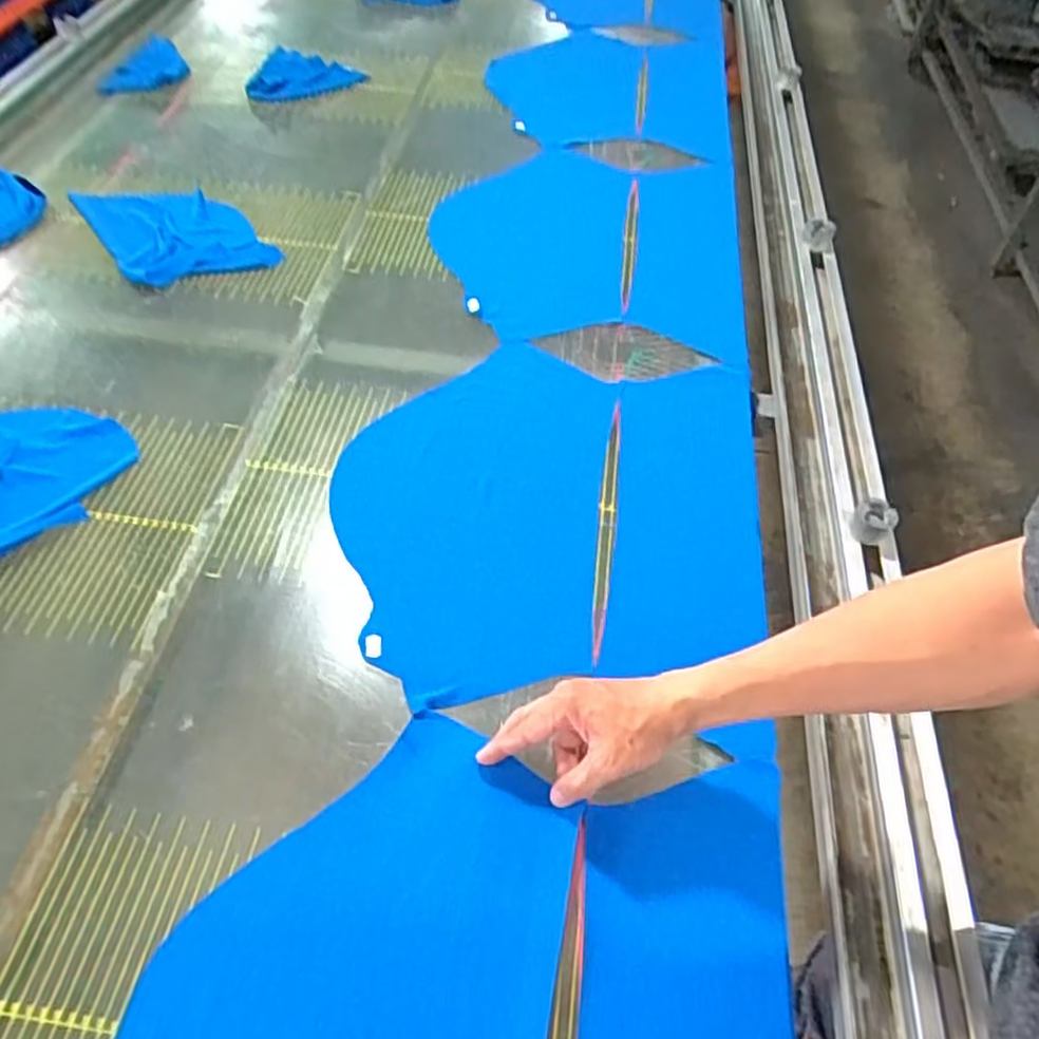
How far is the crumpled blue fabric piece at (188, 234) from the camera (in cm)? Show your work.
Edges: (69, 195), (282, 259)
Physical size ≈ 32.0 cm
Size in the image = √((282 − 69)² + (259 − 195)²) = 222 px
Focal length ≈ 770 px
Depth = focal length × physical size ÷ size in the image = 770 × 32.0 ÷ 222 = 111.0 cm
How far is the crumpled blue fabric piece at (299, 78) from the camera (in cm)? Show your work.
Edges: (248, 79), (368, 79)
Physical size ≈ 22.1 cm
Size in the image = 368 − 248 = 120 px
Depth = focal length × physical size ÷ size in the image = 770 × 22.1 ÷ 120 = 141.8 cm
